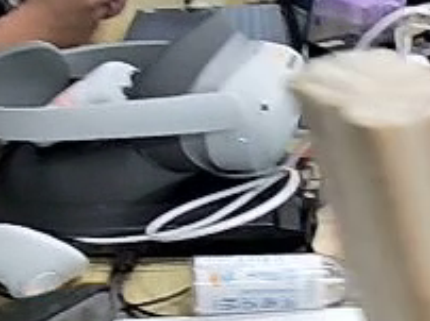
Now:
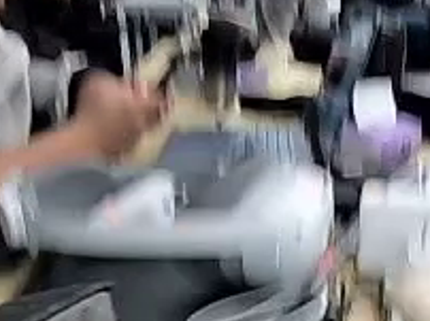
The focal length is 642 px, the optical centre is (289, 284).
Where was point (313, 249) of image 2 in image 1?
[282, 126]
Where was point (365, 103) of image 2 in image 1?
out of view
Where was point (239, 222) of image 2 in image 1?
[198, 99]
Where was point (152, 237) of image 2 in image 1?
[104, 122]
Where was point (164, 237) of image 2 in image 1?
[118, 121]
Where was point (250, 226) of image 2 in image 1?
[210, 103]
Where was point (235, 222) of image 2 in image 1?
[193, 99]
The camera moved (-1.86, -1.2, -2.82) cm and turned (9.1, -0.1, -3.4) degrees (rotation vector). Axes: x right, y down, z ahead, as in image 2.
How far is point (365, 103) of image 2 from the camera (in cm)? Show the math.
In image 1: out of view, so can't triangulate
Depth by eye: about 99.8 cm
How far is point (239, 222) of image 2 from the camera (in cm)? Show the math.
In image 1: (198, 99)
Lens distortion: small
With the camera's turn undone = (198, 99) rotated by (-9.1, 0.1, 3.4) degrees = (210, 201)
Parallax in x = 210 - 239 = -29 px
Pixels from centre = 210 - 289 = -79 px
Depth = (focal length * move right - pixels from centre * move ahead) / parallax = (642 * (-1.86) - (-79) * (-2.82)) / (-29) = (-1194.12 - 222.78) / (-29) = -1416.9 / (-29) = 48.9 cm
